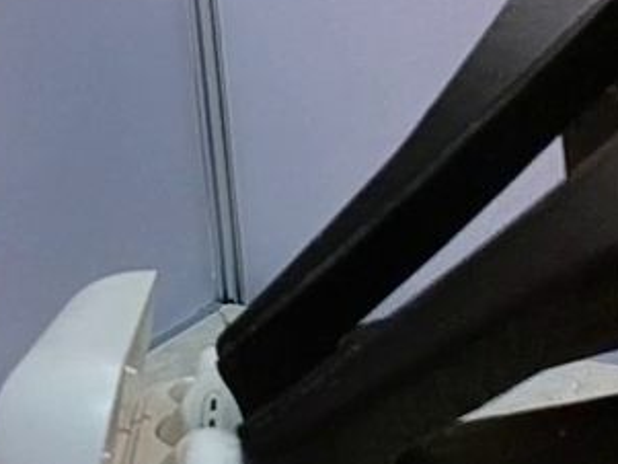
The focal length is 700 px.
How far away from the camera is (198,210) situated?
3.225 feet

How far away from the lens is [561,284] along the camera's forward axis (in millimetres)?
58

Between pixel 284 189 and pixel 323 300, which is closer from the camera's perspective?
pixel 323 300

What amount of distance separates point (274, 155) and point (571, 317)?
91.5 centimetres

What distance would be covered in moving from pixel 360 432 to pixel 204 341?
824 mm

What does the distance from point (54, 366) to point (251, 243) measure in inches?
37.34

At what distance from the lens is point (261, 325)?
0.08m

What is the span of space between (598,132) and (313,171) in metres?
0.85

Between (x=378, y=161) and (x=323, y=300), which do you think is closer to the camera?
(x=323, y=300)

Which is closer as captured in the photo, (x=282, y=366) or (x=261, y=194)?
(x=282, y=366)

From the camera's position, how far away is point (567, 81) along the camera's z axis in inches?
3.08

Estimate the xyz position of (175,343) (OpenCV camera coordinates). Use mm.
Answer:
(-167, 142, 863)

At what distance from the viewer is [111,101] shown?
0.81m

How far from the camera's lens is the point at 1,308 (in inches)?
26.99

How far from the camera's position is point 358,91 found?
87.6 centimetres

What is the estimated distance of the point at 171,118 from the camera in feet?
3.00

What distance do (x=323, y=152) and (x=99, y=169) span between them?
295 millimetres

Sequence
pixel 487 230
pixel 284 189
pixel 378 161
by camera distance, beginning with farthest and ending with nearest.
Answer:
pixel 284 189, pixel 378 161, pixel 487 230

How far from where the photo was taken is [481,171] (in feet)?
0.26

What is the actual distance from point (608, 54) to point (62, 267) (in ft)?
2.48

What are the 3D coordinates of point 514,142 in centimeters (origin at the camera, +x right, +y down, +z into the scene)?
(2.4, -1.0, 8.0)

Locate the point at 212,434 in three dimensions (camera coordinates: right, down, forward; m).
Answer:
(-0.011, 0.024, 0.079)

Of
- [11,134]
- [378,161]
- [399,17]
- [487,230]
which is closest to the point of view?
[11,134]
